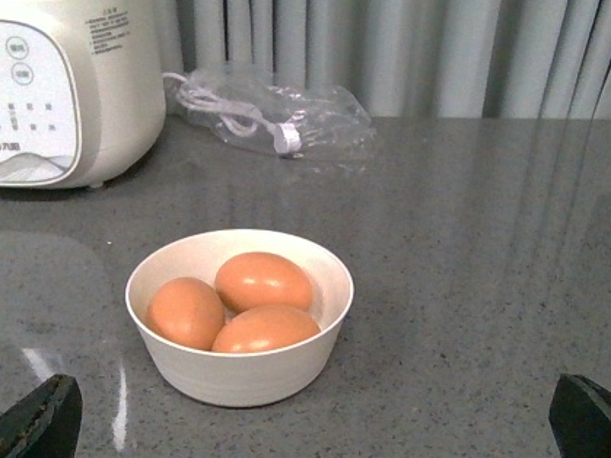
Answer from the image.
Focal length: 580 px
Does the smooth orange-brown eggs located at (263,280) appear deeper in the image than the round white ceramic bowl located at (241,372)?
Yes
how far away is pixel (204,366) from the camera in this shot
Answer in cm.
Around 26.5 centimeters.
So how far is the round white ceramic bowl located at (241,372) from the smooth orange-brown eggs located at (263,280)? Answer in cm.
It comes to 6.8 centimeters.
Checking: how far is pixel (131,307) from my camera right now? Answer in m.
Pixel (131,307) sits about 0.284 meters away.
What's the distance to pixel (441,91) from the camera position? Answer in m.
0.741 meters, roughly.
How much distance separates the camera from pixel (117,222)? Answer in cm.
46.5 centimeters.
